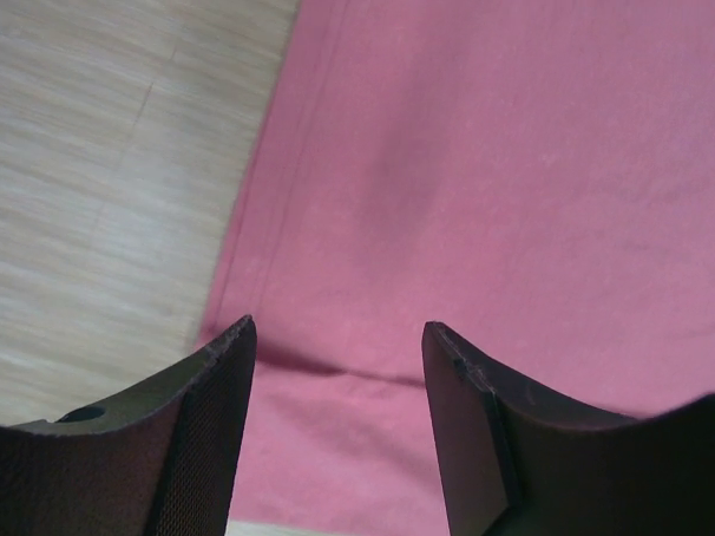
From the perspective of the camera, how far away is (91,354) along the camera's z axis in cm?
25.6

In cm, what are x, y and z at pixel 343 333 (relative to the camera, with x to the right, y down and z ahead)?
(-0.8, 3.7, 26.3)

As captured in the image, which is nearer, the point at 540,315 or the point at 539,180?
the point at 539,180

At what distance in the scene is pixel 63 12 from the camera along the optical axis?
210 mm

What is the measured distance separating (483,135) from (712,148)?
12.5cm

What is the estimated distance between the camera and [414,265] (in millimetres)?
254

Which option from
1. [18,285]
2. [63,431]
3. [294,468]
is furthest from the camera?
[294,468]

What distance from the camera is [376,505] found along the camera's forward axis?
0.297m

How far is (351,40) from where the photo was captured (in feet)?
0.727

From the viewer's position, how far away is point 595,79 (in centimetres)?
23.4

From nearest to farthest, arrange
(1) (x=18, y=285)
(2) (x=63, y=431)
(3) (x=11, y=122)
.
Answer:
(2) (x=63, y=431) < (3) (x=11, y=122) < (1) (x=18, y=285)

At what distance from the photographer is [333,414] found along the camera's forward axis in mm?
277

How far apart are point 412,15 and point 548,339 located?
190 mm

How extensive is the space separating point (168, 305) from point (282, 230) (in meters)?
0.076

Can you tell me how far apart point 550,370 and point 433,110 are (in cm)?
16.6

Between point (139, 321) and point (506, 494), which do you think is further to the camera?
point (139, 321)

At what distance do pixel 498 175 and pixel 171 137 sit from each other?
0.167 m

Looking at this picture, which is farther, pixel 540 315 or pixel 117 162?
pixel 540 315

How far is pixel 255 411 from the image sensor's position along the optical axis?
27.2cm

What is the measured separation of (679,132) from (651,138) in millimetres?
15

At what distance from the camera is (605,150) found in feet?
0.800

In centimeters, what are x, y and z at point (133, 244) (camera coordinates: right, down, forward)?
(-11.8, -1.2, 24.1)

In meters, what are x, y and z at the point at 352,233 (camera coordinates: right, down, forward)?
(-0.003, -0.018, 0.247)
